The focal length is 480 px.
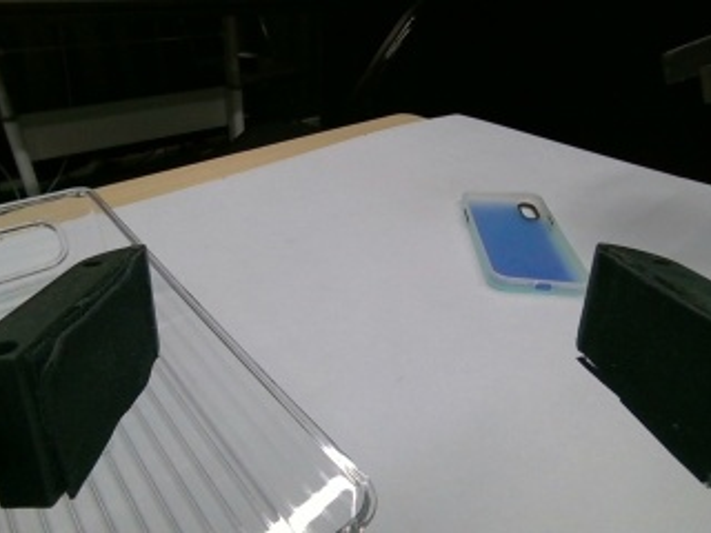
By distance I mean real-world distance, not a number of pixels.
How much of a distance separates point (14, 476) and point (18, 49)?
1876 mm

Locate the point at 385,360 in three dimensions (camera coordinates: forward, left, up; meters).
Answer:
(0.281, -0.017, -0.055)

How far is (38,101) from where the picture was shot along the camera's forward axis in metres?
1.59

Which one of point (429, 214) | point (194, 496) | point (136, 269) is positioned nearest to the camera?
point (136, 269)

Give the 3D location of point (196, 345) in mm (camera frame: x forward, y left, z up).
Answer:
(281, 94, -47)

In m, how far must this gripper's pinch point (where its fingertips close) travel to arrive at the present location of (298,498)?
0.13

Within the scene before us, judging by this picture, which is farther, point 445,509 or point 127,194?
point 127,194

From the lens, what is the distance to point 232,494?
20.4cm

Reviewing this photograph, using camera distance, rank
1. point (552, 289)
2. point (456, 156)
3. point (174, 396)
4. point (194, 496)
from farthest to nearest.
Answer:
point (456, 156) > point (552, 289) > point (174, 396) > point (194, 496)

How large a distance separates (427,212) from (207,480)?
0.30m

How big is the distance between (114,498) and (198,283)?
0.16 metres

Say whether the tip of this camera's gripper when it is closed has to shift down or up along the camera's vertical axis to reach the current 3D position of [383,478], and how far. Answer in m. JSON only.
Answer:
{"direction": "down", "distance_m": 0.088}

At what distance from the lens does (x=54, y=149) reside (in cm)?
147.6

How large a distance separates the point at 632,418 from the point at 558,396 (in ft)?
0.12

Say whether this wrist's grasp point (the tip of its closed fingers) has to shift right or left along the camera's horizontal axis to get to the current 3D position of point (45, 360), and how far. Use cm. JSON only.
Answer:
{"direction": "left", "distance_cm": 4.6}

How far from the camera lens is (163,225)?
0.40 metres

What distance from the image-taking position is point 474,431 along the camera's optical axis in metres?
0.24

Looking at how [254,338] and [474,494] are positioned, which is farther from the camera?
[254,338]

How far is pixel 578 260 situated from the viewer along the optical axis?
1.259ft

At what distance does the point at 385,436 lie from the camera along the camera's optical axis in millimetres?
237

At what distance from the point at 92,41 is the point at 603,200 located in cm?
175.5

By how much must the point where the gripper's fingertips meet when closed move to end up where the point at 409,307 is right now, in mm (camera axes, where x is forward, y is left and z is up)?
(209, -31, -20)

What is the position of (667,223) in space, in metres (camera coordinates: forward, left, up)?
(0.449, -0.285, 0.040)

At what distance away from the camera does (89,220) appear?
11.54 inches

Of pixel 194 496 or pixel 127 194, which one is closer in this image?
pixel 194 496

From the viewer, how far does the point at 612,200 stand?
0.49m

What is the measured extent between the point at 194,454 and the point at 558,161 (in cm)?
51.7
